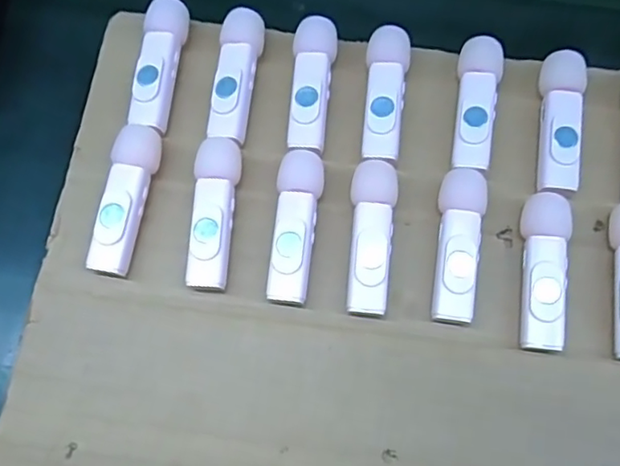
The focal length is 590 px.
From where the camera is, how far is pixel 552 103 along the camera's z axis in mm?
256

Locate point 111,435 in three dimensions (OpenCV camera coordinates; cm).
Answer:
(-7.7, 7.8, 22.6)

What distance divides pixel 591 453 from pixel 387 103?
162 mm

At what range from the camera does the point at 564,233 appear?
23.8cm

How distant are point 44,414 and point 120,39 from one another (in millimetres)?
173

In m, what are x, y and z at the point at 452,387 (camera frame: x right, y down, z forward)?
(0.057, 0.062, 0.234)

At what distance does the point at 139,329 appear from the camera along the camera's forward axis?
9.46 inches

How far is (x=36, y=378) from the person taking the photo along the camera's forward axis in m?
0.233

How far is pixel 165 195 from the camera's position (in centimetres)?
25.7

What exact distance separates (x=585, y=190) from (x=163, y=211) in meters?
0.187

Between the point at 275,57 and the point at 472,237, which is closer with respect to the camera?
the point at 472,237

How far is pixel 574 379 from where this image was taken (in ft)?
0.775

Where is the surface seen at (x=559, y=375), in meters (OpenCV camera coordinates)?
(0.100, 0.057, 0.237)

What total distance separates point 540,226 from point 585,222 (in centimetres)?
3.1

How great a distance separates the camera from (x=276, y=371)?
0.235 metres

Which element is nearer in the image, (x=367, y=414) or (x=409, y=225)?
(x=367, y=414)

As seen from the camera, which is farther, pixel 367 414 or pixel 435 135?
pixel 435 135

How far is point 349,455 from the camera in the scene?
22.5 centimetres

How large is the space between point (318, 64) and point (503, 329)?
0.453 ft

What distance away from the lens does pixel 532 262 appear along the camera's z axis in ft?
0.771
